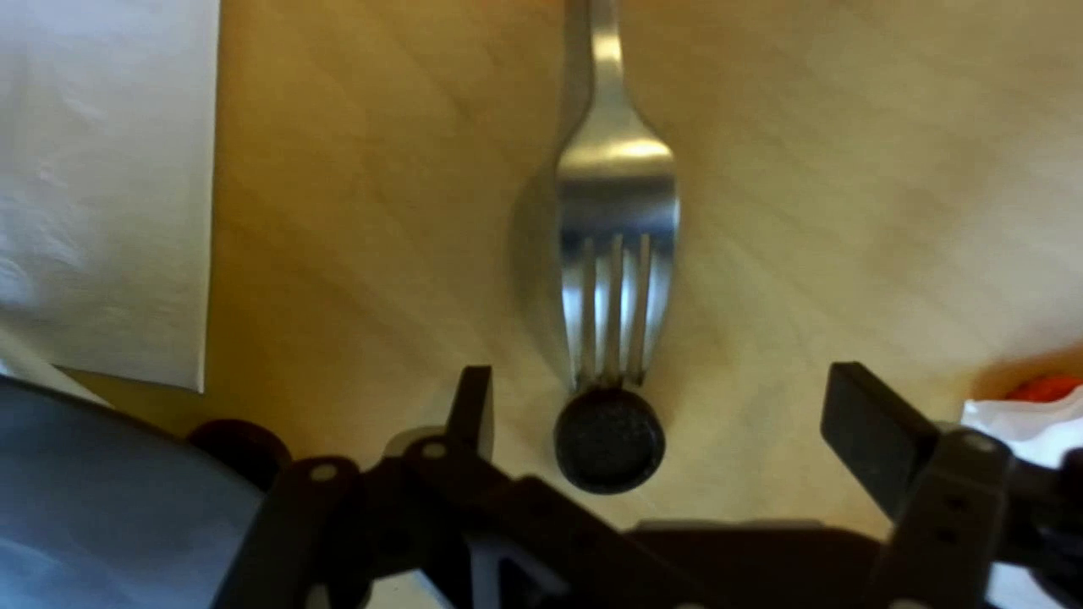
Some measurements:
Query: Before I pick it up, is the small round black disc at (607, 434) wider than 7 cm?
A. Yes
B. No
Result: B
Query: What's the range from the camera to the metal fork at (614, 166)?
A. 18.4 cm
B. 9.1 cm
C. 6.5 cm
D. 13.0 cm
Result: D
